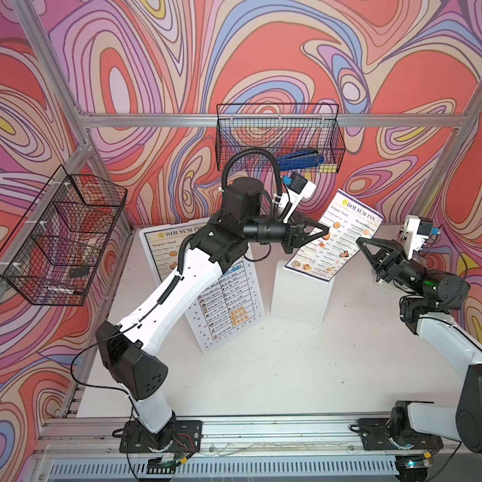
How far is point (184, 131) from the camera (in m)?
0.960
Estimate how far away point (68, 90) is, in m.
0.832
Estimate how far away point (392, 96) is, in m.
0.887
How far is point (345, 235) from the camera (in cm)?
64.1
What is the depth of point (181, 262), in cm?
48.8
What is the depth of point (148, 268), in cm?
87.4
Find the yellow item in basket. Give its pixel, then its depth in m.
(324, 167), 0.855 m
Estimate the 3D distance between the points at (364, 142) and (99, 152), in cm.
89.9
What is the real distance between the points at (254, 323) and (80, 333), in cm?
56.6
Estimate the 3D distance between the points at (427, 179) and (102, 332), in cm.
115.9
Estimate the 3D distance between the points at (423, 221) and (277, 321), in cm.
52.2
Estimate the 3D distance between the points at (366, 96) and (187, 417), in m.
1.062
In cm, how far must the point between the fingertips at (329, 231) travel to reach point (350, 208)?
6.6
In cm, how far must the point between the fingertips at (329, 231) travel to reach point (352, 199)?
8.1
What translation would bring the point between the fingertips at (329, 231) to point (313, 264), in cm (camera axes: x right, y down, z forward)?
-2.0, 7.1, 5.9
